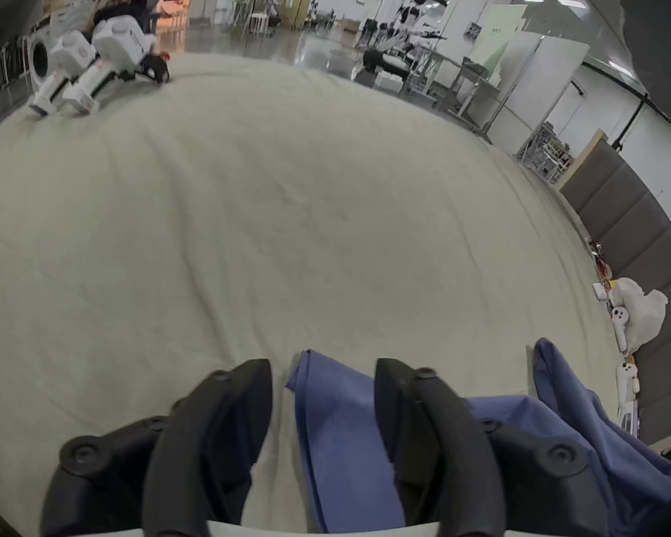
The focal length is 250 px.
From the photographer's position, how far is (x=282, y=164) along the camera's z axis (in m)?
0.270

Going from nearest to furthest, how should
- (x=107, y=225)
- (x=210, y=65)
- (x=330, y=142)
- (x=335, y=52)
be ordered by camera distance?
(x=107, y=225), (x=330, y=142), (x=210, y=65), (x=335, y=52)

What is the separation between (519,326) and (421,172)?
0.272 metres

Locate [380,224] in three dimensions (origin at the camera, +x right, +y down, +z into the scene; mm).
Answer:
(49, -47, 263)

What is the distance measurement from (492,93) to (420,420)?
4057 mm

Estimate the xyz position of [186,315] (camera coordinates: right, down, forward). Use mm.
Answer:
(-102, 34, 150)

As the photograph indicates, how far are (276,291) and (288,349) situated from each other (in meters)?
0.045

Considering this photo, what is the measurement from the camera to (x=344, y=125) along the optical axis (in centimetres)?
38.4

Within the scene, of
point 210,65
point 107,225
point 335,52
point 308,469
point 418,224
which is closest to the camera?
point 308,469

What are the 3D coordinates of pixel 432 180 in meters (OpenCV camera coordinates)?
(0.156, -0.138, 0.363)

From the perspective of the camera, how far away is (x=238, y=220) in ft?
0.680

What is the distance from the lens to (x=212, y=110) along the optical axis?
1.003ft

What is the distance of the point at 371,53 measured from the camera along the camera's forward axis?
103.17 inches

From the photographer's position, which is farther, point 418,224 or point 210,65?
point 210,65

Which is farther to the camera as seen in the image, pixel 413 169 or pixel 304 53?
pixel 304 53

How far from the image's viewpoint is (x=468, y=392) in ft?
0.602

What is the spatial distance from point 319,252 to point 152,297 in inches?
5.52

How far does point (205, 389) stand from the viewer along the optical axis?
0.075m

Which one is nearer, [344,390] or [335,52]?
[344,390]

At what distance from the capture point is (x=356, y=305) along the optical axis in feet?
0.650

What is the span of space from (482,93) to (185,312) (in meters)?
4.350

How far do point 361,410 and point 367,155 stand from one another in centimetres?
32.6

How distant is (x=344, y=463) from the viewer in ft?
0.406
